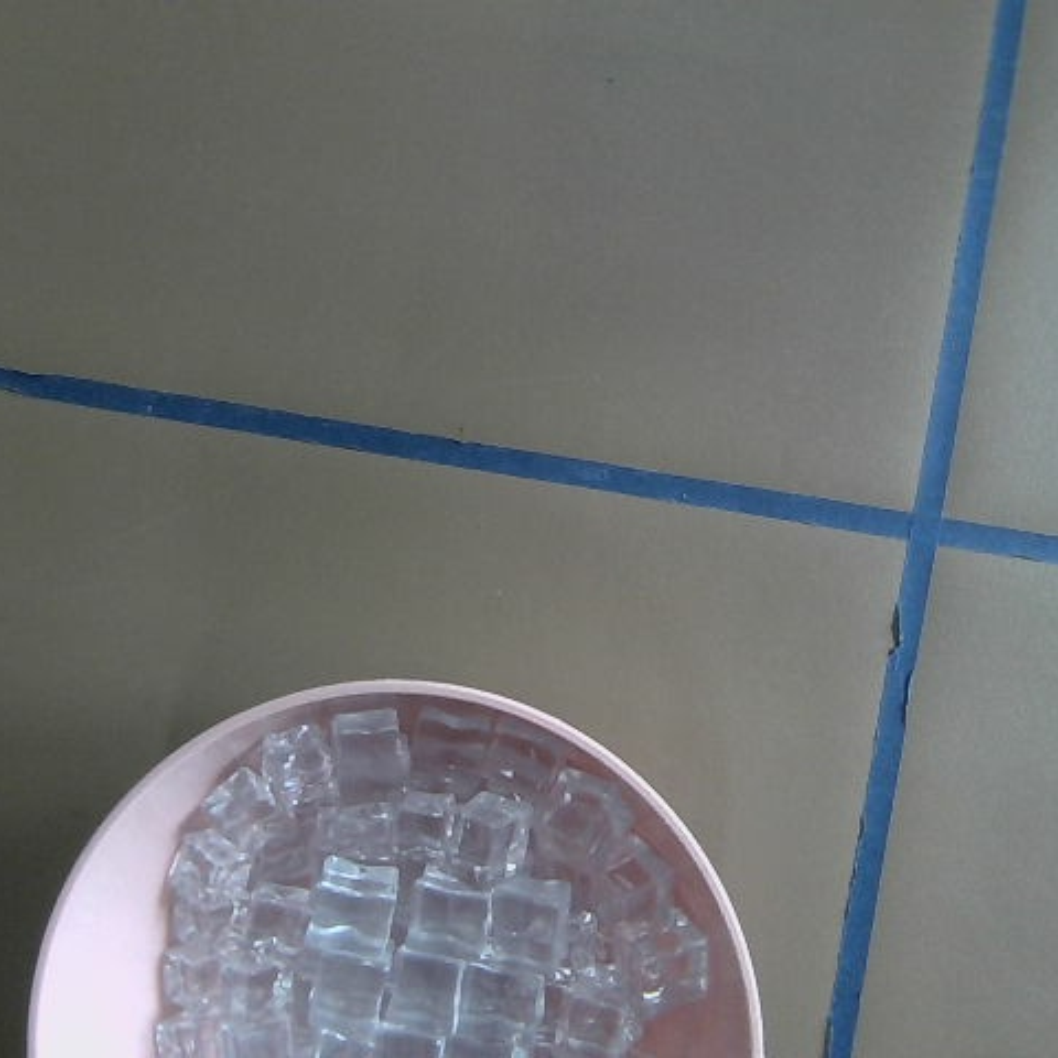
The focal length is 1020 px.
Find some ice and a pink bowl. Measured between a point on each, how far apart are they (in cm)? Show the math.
Ice: at (530, 915), depth ≈ 31.7 cm
Pink bowl: at (98, 968), depth ≈ 30.6 cm
Gap across the image ≈ 13.0 cm
Depth gap = 31.7 - 30.6 = 1.1 cm
Total distance = √(gap across the image² + depth gap²) = √(13.0² + 1.1²) = 13.0 cm
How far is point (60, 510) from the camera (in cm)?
38.3
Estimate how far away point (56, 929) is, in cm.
28.0
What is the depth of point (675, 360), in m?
0.375
